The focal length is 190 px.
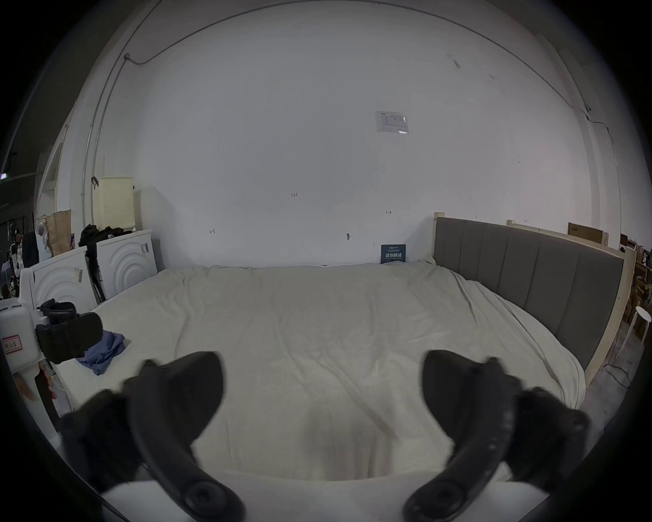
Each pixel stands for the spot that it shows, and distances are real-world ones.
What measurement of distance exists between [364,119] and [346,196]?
1.838 ft

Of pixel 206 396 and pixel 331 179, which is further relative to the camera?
pixel 331 179

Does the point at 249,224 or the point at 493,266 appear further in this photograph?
the point at 249,224

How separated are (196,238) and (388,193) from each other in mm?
1428

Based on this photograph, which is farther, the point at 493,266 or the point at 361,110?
the point at 361,110

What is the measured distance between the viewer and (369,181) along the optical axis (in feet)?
3.782

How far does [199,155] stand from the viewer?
3.651ft

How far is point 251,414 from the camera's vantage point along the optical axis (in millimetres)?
272

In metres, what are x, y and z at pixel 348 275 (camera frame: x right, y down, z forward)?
(0.117, 0.077, 0.997)

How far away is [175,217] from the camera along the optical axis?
1.234m

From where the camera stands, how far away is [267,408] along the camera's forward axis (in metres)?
0.289

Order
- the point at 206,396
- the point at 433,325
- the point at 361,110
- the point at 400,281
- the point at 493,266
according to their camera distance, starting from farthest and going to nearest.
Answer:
1. the point at 361,110
2. the point at 400,281
3. the point at 493,266
4. the point at 433,325
5. the point at 206,396

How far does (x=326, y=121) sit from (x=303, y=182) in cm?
44.9

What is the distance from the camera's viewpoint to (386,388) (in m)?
0.330

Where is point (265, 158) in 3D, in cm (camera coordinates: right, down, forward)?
(-39.9, -67.3, 112.9)

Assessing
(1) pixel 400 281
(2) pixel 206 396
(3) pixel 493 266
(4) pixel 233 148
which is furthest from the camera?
(4) pixel 233 148

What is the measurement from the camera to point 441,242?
1.035 meters

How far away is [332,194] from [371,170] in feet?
0.984

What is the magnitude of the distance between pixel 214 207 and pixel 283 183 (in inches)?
21.35

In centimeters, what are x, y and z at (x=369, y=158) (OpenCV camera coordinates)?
(27.6, -65.5, 111.5)

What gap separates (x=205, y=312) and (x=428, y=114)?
1.756m

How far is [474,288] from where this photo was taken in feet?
2.095

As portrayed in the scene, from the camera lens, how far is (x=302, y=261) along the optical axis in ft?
4.223
